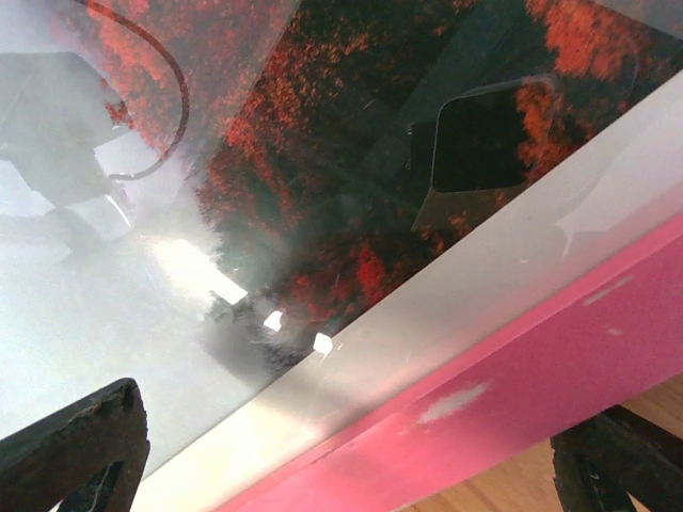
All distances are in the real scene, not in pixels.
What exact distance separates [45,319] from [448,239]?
0.429ft

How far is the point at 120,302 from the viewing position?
0.404 feet

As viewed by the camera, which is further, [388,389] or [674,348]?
[388,389]

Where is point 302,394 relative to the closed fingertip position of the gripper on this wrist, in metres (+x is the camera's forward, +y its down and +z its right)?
(0.012, 0.003, -0.011)

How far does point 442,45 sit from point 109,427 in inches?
3.89

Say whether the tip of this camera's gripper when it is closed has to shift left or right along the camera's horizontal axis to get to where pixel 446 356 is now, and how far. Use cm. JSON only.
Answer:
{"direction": "right", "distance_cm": 2.2}

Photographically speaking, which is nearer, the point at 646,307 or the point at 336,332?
the point at 646,307

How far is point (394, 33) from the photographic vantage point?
0.080 metres

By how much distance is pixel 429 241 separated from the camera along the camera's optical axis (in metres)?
0.089

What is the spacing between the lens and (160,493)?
131 mm

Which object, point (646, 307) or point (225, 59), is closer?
point (646, 307)

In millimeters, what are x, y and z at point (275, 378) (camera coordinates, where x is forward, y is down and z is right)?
(109, 32, -17)

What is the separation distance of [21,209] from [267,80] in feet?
0.298

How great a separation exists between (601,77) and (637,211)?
0.025 metres

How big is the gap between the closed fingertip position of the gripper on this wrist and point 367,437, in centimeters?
1.0

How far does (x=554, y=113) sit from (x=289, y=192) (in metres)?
0.055

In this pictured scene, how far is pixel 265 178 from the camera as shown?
0.095 metres

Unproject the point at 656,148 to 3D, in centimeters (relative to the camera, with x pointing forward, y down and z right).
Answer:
(7.3, -1.9, 5.6)

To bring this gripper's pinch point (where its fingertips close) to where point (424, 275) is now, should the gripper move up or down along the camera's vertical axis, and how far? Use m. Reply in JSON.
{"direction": "up", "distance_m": 0.028}

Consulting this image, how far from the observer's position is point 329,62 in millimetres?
84

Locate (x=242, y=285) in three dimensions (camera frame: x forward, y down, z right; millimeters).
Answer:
(105, 8, -25)

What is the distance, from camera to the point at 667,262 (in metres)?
0.068

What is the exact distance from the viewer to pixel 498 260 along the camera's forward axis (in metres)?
0.087

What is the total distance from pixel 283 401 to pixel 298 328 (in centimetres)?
2.2

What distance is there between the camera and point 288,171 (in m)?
0.093
